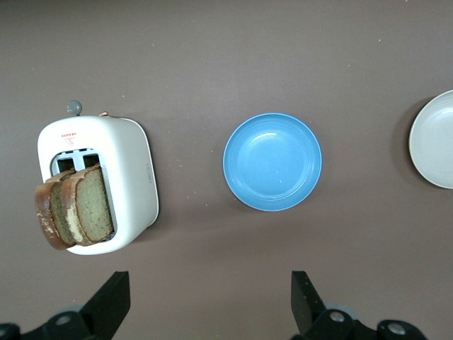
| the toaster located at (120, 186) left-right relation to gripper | Left |
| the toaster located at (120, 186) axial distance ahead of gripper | 0.270 metres |
